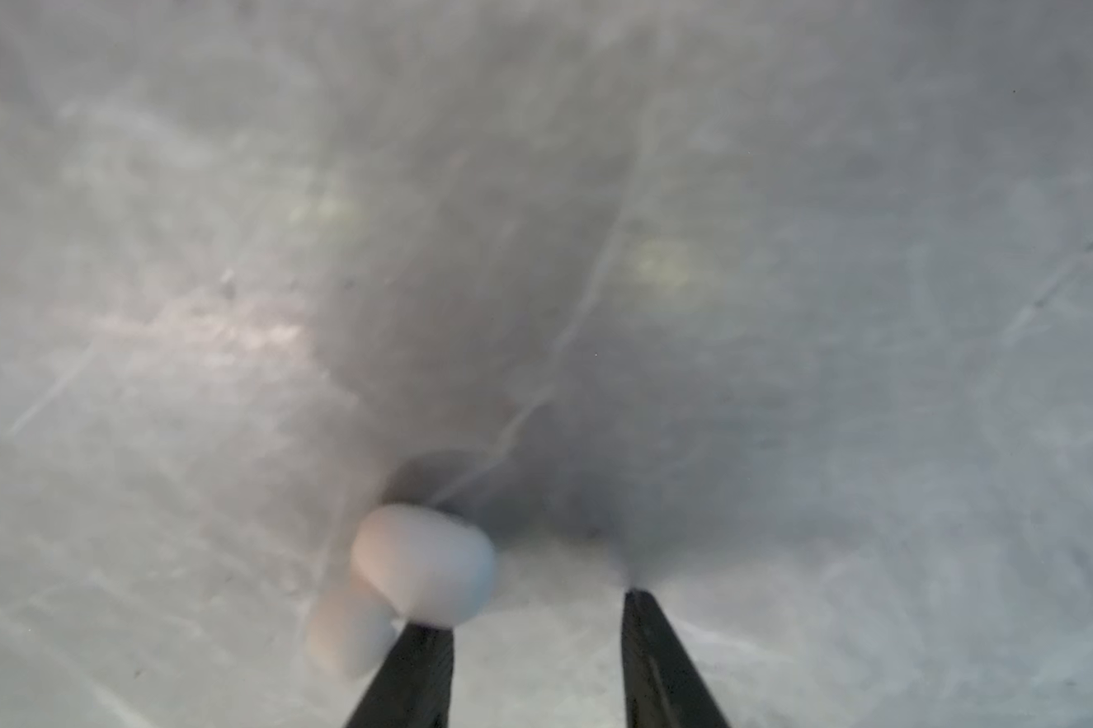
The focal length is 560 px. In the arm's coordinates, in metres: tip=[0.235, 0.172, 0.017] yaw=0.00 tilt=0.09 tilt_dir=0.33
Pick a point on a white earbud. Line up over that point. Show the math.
White earbud: at (423, 565)
Going straight down, the gripper lands at: (528, 585)
Gap right in the image: about -0.017 m
Gap up in the image: about 0.015 m
Image right, in the arm's axes = (cos(yaw), sin(yaw)) = (cos(0.00), sin(0.00)) = (1.000, 0.000)
Image up, in the arm's axes = (-sin(yaw), cos(yaw)) = (0.000, 1.000)
Move = gap right * image right + gap up * image up = -0.017 * (1.000, 0.000) + 0.015 * (0.000, 1.000) = (-0.017, 0.015) m
Target = tip + move = (0.235, 0.172) + (-0.017, 0.015) = (0.218, 0.187) m
Length of the move = sqrt((-0.017)^2 + 0.015^2) = 0.023 m
Lined up to begin with (within 0.02 m)? 0.023 >= 0.02, so no
